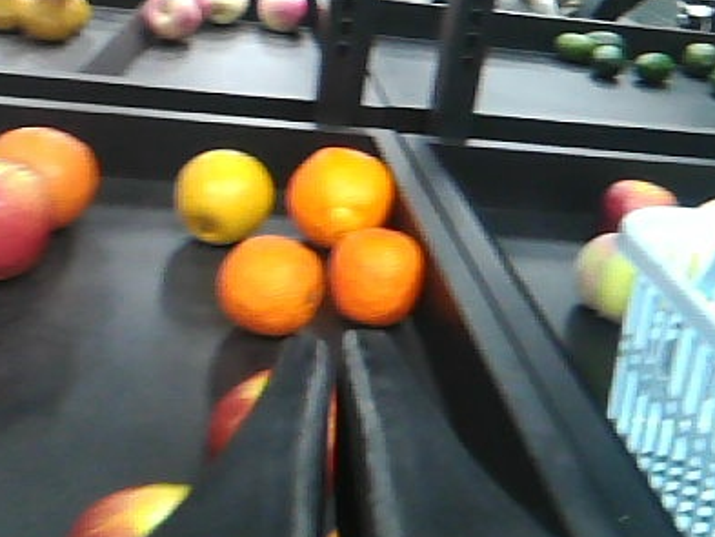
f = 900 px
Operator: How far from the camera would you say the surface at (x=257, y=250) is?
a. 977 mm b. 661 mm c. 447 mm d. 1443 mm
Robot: b
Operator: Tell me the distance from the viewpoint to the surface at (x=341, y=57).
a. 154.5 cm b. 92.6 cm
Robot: b
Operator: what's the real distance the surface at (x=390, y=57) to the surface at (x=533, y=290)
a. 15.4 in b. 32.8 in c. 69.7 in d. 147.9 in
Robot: b
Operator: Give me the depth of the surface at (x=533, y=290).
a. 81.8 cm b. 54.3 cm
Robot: a
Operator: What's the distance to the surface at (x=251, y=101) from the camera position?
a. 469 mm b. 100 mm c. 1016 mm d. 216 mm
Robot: c
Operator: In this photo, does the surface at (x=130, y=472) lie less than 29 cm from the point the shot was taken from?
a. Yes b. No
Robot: b
